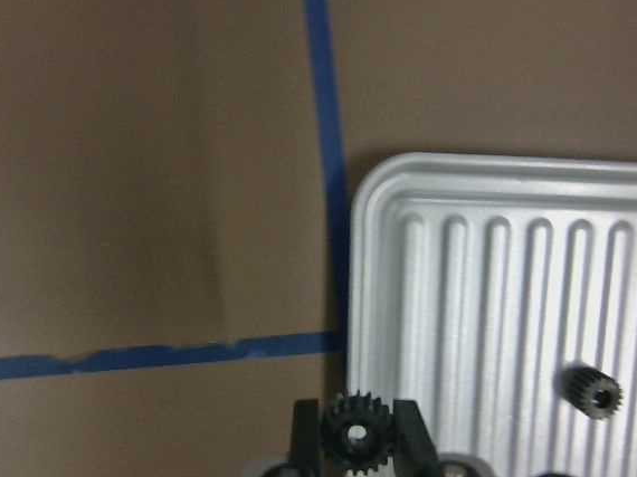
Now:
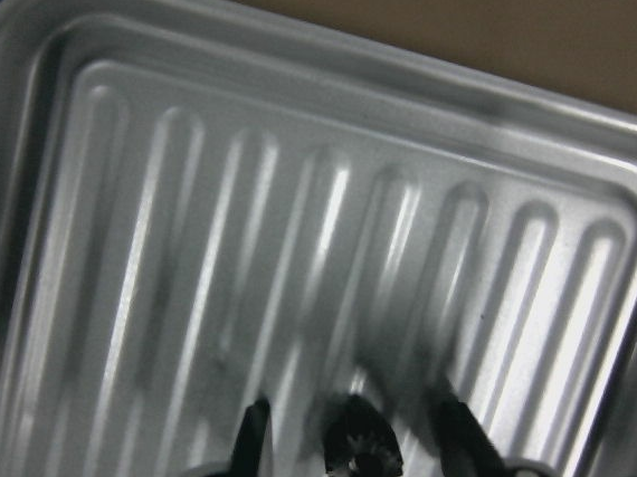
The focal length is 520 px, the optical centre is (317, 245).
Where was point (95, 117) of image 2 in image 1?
[405, 235]
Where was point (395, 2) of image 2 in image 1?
[558, 130]
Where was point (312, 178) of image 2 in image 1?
[532, 240]
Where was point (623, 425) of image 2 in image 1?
out of view
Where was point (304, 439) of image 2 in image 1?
[553, 393]
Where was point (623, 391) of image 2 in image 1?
out of view
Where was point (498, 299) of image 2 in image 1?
out of view
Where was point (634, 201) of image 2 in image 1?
out of view
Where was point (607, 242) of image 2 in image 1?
out of view
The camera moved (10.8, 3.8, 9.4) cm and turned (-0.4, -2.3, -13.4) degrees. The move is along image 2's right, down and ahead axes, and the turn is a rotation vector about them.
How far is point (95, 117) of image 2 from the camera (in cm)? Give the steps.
Match in image 1: (405, 235)
Lens distortion: small
Corrected for the turn = (405, 235) rotated by (0.4, 2.3, 13.4) degrees = (427, 255)
Shift in x = 427 - 95 = 332 px
Pixels from centre = 427 - 317 = 110 px
Depth = (focal length × move right - pixels from centre × move ahead) / shift = (520 × 10.8 - 110 × 9.4) / 332 = (5616 - 1034) / 332 = 4582 / 332 = 13.8 cm
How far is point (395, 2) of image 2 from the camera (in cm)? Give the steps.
Match in image 1: (558, 130)
Lens distortion: small
Corrected for the turn = (558, 130) rotated by (0.4, 2.3, 13.4) degrees = (605, 187)
Shift in x = 605 - 395 = 210 px
Pixels from centre = 605 - 317 = 288 px
Depth = (focal length × move right - pixels from centre × move ahead) / shift = (520 × 10.8 - 288 × 9.4) / 210 = (5616 - 2707.2) / 210 = 2908.8 / 210 = 13.9 cm
